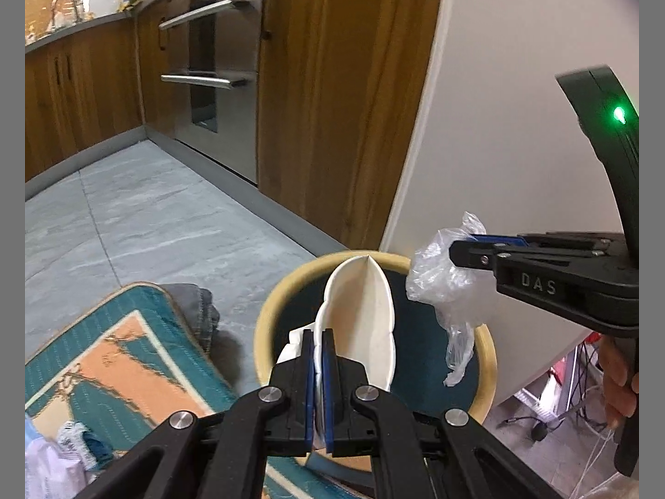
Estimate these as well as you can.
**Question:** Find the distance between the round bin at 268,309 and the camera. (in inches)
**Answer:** I'd estimate 10.9 inches.

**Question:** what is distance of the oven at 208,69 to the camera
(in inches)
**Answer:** Somewhere near 25.2 inches.

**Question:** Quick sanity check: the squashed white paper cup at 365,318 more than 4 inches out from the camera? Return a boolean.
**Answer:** true

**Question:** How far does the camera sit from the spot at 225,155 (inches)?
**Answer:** Maybe 30.9 inches.

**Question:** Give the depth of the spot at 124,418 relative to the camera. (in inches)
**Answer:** Somewhere near 7.2 inches.

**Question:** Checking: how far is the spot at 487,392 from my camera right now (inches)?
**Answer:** Roughly 9.0 inches.

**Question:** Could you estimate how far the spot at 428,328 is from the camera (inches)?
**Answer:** Somewhere near 14.6 inches.

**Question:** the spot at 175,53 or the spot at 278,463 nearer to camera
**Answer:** The spot at 278,463, I think.

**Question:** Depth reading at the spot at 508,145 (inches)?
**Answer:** It's about 8.9 inches away.

